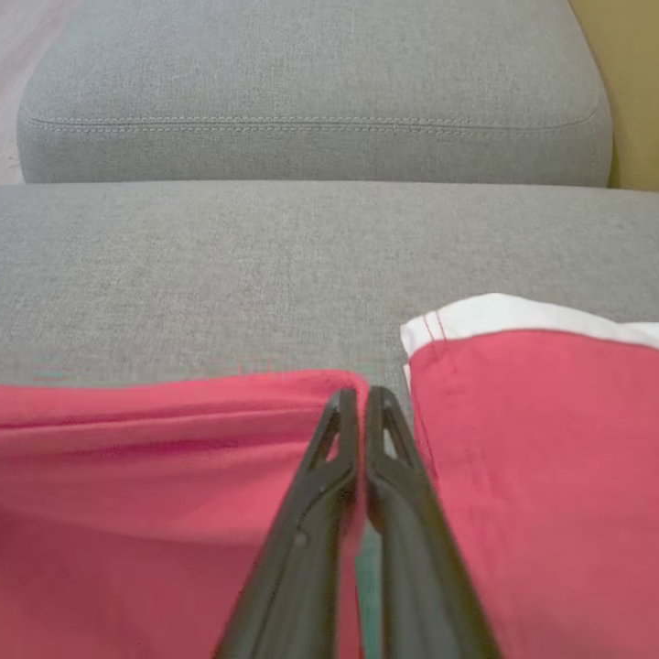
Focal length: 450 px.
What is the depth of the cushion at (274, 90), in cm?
39.3
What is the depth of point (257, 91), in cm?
36.2
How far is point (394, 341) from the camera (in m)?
0.198
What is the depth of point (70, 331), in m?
0.200
